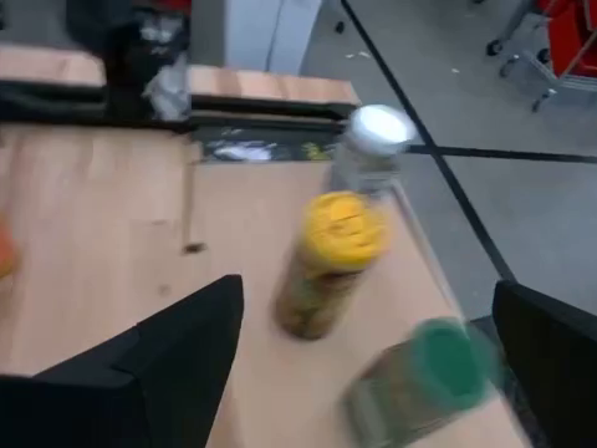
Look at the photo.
Euclidean distance the spot at (398, 274) to the green-lidded jar near (424, 373): 175 mm.
the green-lidded jar near (424, 373) distance to camera: 179 mm.
the spot at (489, 295) depth estimate: 1506 mm.
